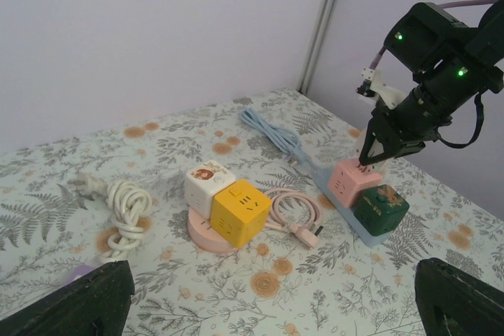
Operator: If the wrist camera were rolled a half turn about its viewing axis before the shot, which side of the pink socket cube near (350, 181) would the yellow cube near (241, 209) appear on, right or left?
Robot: right
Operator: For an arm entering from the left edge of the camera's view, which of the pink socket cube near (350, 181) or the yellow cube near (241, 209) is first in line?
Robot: the yellow cube
